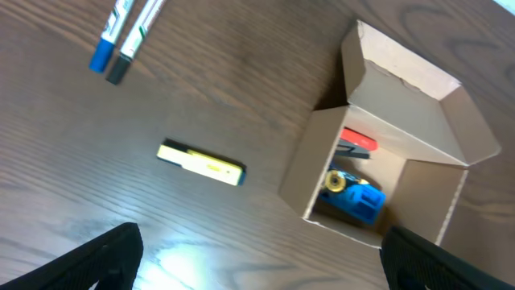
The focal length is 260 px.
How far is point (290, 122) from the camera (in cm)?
37.9
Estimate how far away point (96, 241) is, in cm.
7.6
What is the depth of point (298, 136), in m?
0.383
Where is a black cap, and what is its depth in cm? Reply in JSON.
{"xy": [122, 64], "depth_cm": 31.2}
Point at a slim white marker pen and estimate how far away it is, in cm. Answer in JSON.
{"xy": [147, 17], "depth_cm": 31.3}
